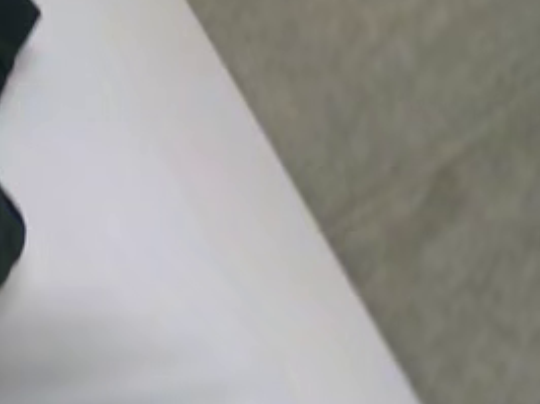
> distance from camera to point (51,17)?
568 millimetres
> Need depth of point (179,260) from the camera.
510 millimetres
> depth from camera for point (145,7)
715 millimetres
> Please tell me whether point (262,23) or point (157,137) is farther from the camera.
point (262,23)
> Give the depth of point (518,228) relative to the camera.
637 millimetres
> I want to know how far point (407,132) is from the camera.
687 millimetres
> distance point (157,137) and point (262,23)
229 millimetres
